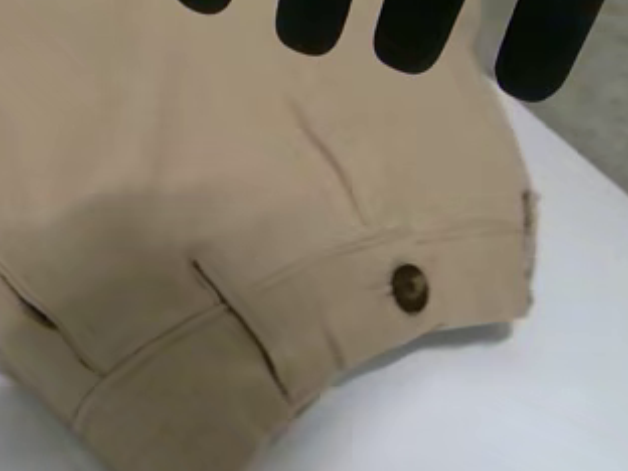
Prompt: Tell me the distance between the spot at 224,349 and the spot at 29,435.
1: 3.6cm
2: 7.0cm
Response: 2

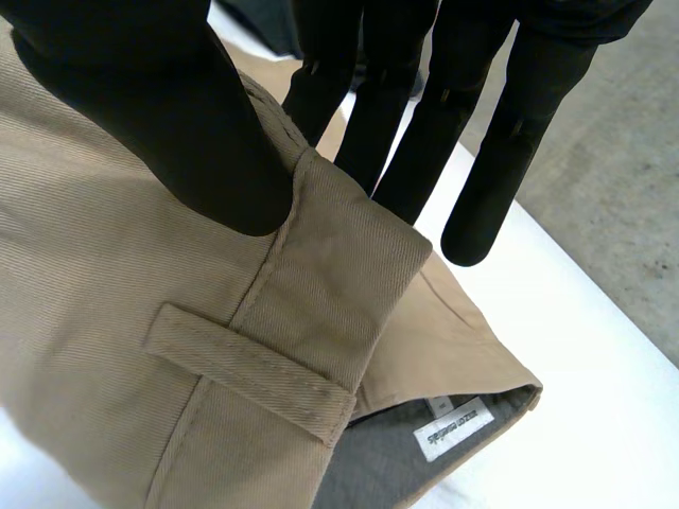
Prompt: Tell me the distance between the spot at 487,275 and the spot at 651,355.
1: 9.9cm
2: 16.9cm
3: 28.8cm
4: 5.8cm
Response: 3

